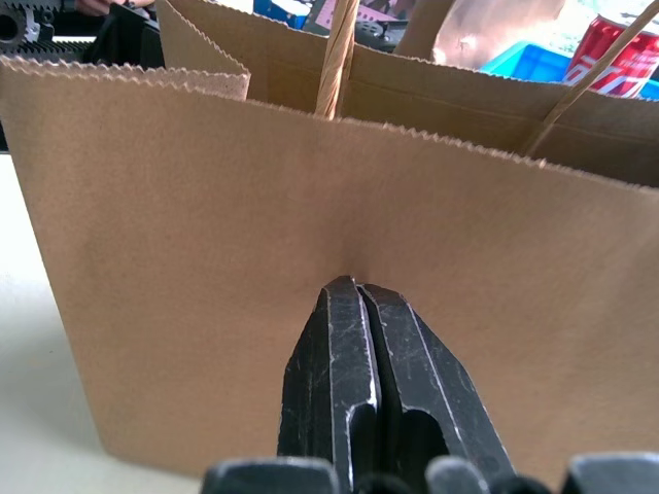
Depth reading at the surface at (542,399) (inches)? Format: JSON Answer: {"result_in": 4.8}
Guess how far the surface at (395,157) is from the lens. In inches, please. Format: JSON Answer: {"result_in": 3.4}
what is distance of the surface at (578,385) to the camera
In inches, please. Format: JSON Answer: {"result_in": 4.7}
